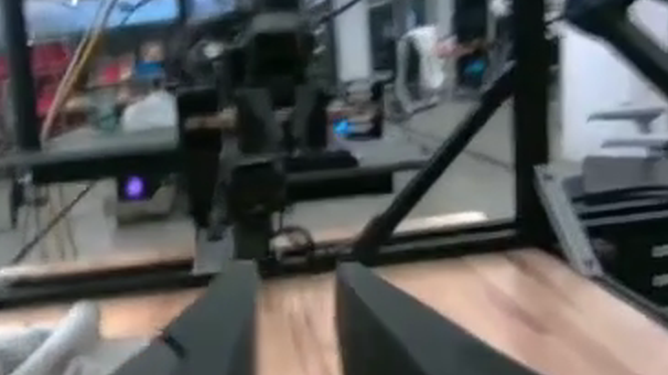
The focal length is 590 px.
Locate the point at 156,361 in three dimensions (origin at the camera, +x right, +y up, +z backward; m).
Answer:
(-0.020, -0.020, -0.066)

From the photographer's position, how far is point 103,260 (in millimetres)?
895

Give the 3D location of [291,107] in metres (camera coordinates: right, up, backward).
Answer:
(-0.039, 0.071, -0.524)

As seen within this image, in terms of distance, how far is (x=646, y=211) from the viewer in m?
0.92

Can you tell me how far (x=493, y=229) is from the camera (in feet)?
3.01

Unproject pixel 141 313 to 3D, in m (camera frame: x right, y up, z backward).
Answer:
(-0.246, -0.162, -0.731)

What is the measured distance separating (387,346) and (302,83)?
1.526 ft

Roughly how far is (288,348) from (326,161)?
23.53 inches

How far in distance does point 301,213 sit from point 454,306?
1.581 ft

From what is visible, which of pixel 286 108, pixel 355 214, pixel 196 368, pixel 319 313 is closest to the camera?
pixel 196 368

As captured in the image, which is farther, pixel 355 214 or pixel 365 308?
pixel 355 214

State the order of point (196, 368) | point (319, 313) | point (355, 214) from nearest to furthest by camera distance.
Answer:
point (196, 368) < point (319, 313) < point (355, 214)

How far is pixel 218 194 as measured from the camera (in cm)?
78.0

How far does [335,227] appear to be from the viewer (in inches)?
37.37

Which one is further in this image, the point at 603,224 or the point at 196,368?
the point at 603,224

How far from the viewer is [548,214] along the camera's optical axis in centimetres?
86.7

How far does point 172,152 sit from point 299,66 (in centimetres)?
73.7

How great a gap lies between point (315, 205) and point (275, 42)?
664 mm

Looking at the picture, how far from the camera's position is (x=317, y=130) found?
547 mm

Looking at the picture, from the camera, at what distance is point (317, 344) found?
636 millimetres

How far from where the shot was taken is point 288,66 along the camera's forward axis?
0.53 metres

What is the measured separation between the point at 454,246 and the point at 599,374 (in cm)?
33.0

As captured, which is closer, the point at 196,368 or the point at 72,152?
the point at 196,368
